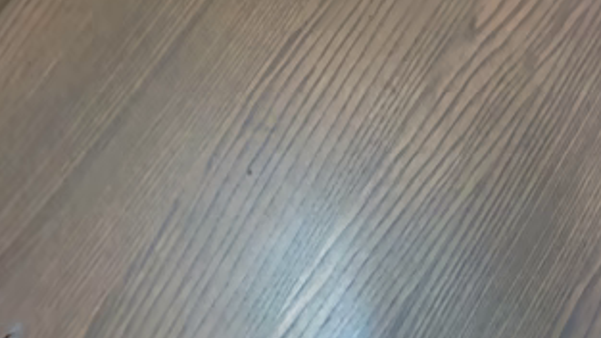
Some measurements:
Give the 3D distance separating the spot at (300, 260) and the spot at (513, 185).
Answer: 16.9 cm
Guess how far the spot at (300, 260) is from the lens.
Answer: 47.8 cm
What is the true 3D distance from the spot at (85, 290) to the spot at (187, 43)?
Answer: 22.0 cm
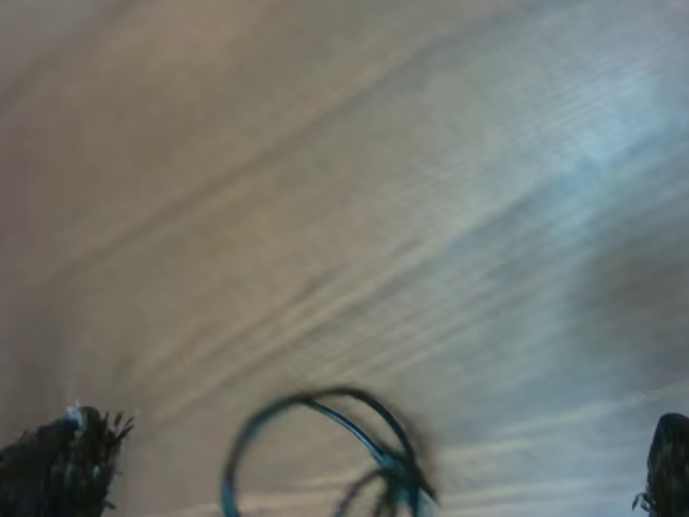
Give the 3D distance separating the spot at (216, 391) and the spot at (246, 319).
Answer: 5.9 cm
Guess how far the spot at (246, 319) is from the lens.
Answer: 37.9 cm
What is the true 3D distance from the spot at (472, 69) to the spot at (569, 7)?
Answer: 5.9 cm
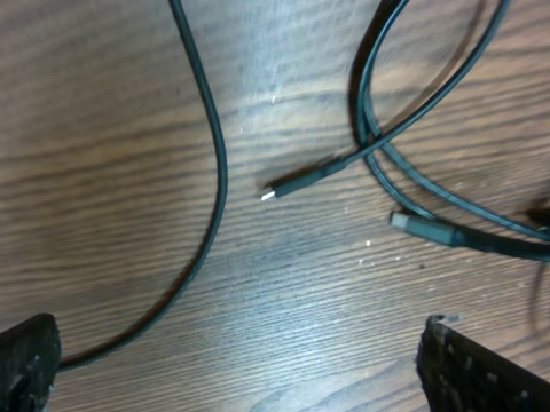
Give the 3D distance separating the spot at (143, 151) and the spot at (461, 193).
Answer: 15.8 cm
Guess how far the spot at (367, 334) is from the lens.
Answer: 21.4 cm
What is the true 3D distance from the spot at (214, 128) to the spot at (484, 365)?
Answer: 12.9 cm
